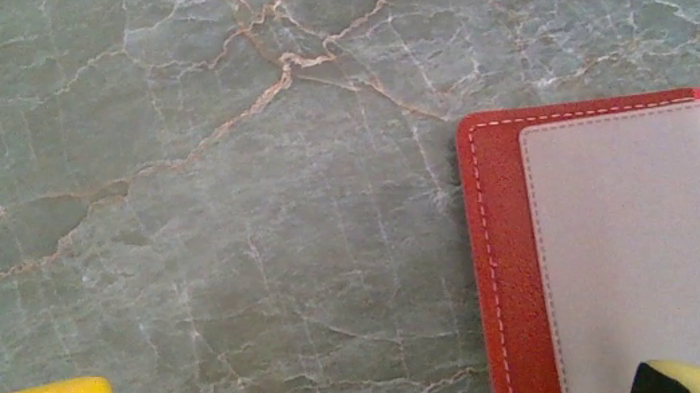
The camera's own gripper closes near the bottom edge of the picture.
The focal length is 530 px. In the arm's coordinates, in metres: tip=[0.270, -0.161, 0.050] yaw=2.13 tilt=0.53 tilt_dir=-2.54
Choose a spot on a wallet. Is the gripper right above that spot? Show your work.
Wallet: at (632, 219)
Going straight down, the gripper lands at: (376, 343)
Gap right in the image ≈ 0.061 m
Gap up in the image ≈ 0.030 m
Image right, in the arm's axes = (cos(yaw), sin(yaw)) = (cos(2.13), sin(2.13)) = (-0.531, 0.848)
Image up, in the arm's axes = (-sin(yaw), cos(yaw)) = (-0.848, -0.531)
Move = gap right × image right + gap up × image up = 0.061 × (-0.531, 0.848) + 0.030 × (-0.848, -0.531) = (-0.058, 0.036) m
Target = tip + move = (0.270, -0.161) + (-0.058, 0.036) = (0.212, -0.125) m
Length of the move = √((-0.058)² + 0.036²) = 0.068 m
Lined up (within 0.02 m)? 0.068 ≥ 0.02, so no
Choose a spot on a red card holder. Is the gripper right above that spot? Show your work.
Red card holder: at (528, 381)
Going straight down, the gripper lands at: (376, 343)
Gap right in the image ≈ 0.035 m
Gap up in the image ≈ -0.008 m
Image right, in the arm's axes = (cos(yaw), sin(yaw)) = (cos(2.13), sin(2.13)) = (-0.531, 0.848)
Image up, in the arm's axes = (-sin(yaw), cos(yaw)) = (-0.848, -0.531)
Move = gap right × image right + gap up × image up = 0.035 × (-0.531, 0.848) + (-0.008) × (-0.848, -0.531) = (-0.012, 0.034) m
Target = tip + move = (0.270, -0.161) + (-0.012, 0.034) = (0.258, -0.127) m
Length of the move = √((-0.012)² + 0.034²) = 0.036 m
Lined up (within 0.02 m)? 0.036 ≥ 0.02, so no
